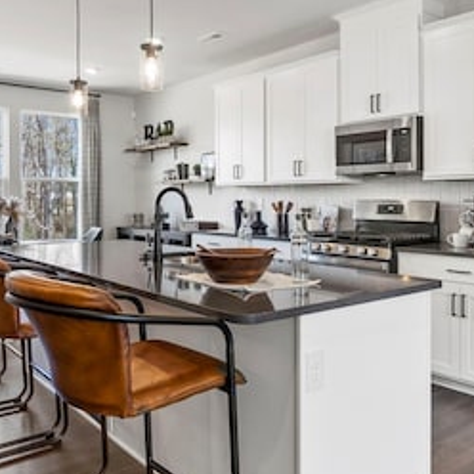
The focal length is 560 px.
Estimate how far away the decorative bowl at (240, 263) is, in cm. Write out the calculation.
Edges: (196, 254), (274, 254)
Actual size ≈ 27.7 cm
Apparent size = 274 − 196 = 78 px
Depth = focal length × actual size / apparent size = 560 × 27.7 / 78 = 198.9 cm
